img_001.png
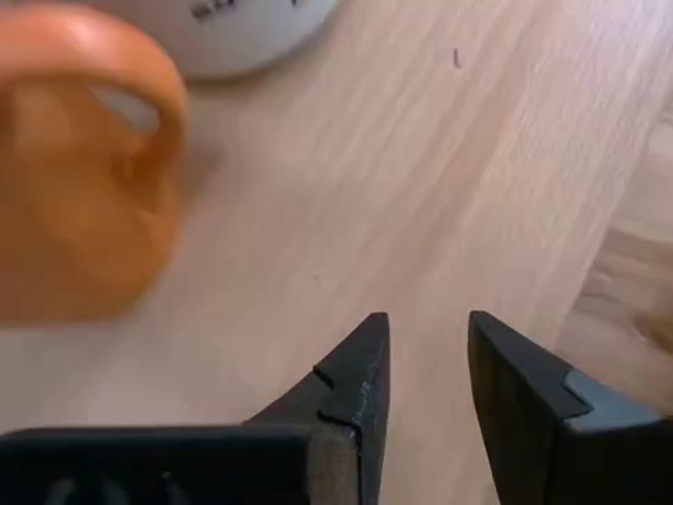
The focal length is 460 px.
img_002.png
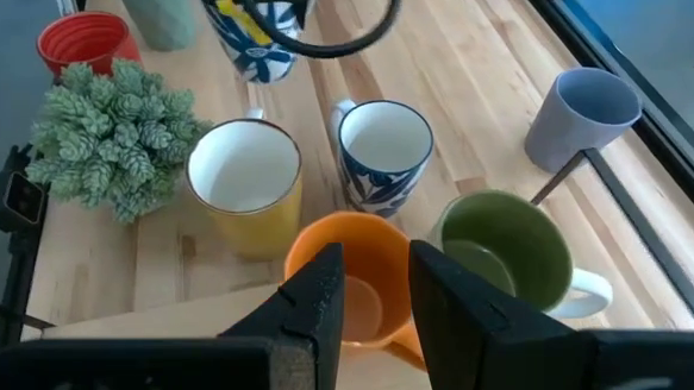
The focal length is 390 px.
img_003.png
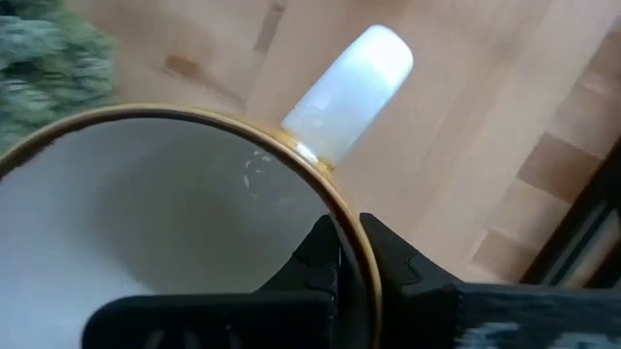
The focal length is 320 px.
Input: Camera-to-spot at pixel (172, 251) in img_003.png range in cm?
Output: 12.3 cm
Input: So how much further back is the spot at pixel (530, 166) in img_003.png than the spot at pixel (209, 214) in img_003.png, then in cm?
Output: 14.9 cm
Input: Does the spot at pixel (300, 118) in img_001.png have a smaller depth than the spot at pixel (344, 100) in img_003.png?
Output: no
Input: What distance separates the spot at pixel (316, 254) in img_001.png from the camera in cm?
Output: 15.1 cm
